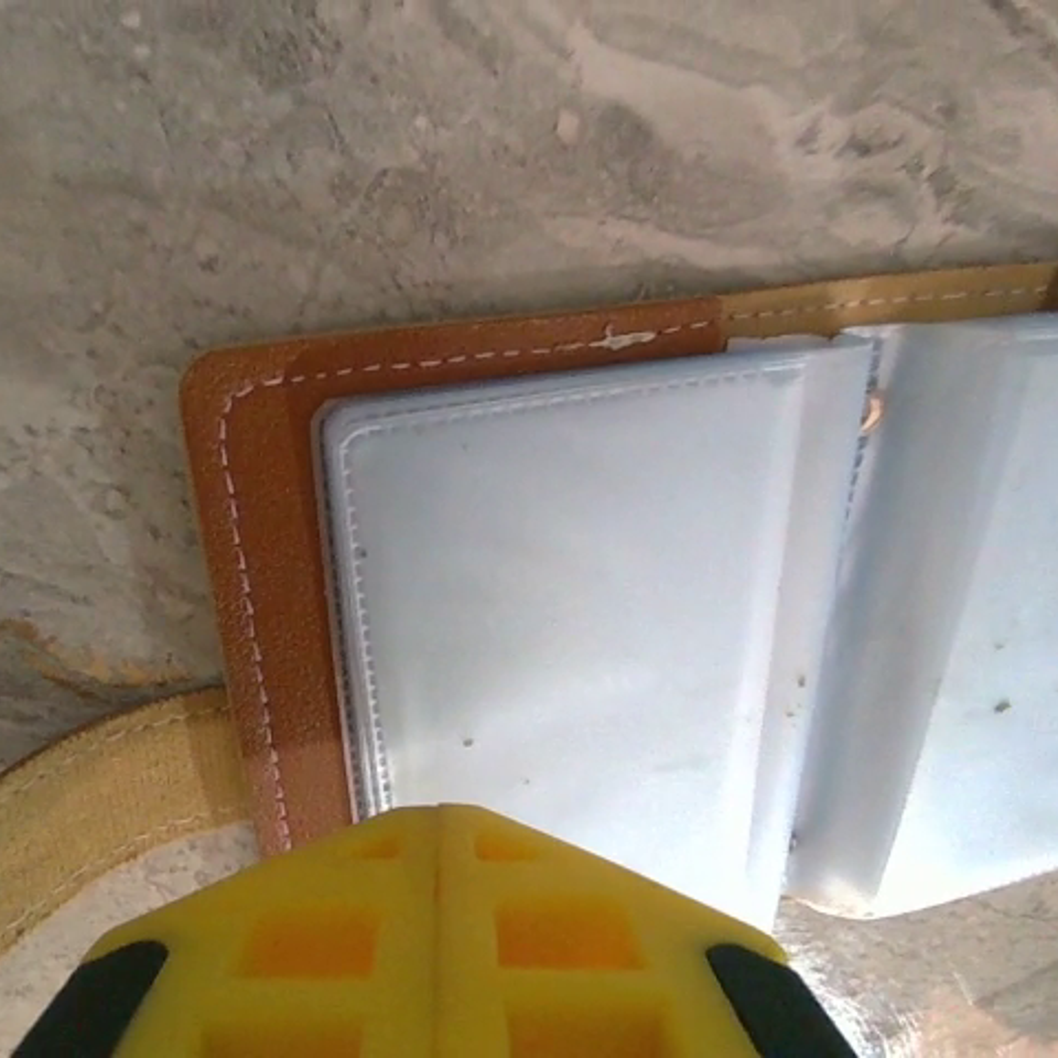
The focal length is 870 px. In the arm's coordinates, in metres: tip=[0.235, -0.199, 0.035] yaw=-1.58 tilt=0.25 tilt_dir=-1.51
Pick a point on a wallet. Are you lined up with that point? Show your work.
Wallet: pixel (567, 598)
Going straight down, the gripper lands at: (406, 774)
Gap right in the picture ≈ 0.020 m
Gap up in the picture ≈ 0.021 m
Picture right, in the arm's axes = (cos(yaw), sin(yaw)) = (cos(-1.58), sin(-1.58)) = (-0.009, -1.000)
Picture up, in the arm's axes = (-sin(yaw), cos(yaw)) = (1.000, -0.009)
Move = gap right × picture right + gap up × picture up = 0.020 × (-0.009, -1.000) + 0.021 × (1.000, -0.009) = (0.021, -0.020) m
New position = tip + move = (0.235, -0.199) + (0.021, -0.020) = (0.256, -0.219) m
Length of the move = √(0.021² + (-0.020)²) = 0.029 m
Lined up (within 0.02 m)? 0.029 ≥ 0.02, so no
